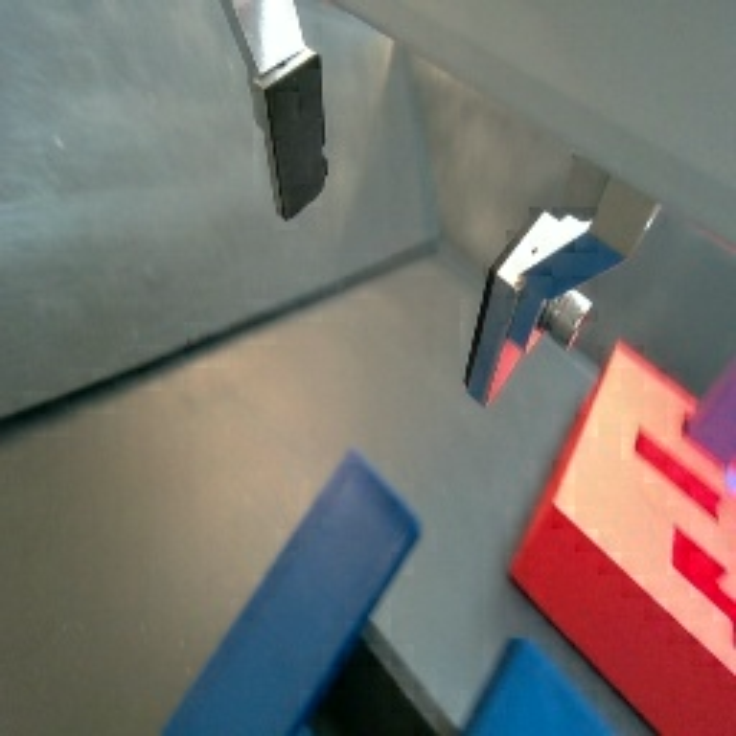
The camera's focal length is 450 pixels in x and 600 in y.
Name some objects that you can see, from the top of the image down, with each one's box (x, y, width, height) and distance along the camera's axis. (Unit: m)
red box: [512, 345, 224, 391], 0.237 m
purple object: [687, 359, 49, 107], 0.330 m
blue plastic object: [164, 451, 256, 285], 0.137 m
blue plastic object: [466, 638, 149, 98], 0.125 m

